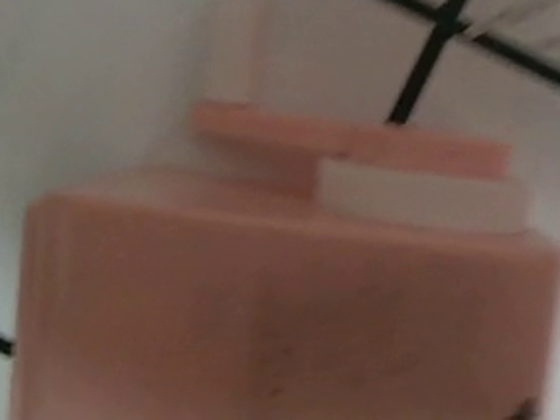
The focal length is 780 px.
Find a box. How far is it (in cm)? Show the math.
Position in the image: (286, 407)
Edges: (21, 277), (553, 346)
Apparent size = √((553 - 21)² + (346 - 277)²) = 536 px
True size ≈ 7.4 cm
Distance = focal length × true size / apparent size = 780 × 7.4 / 536 = 10.8 cm
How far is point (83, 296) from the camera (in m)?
0.11
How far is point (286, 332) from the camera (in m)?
0.11
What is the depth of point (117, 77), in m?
0.15
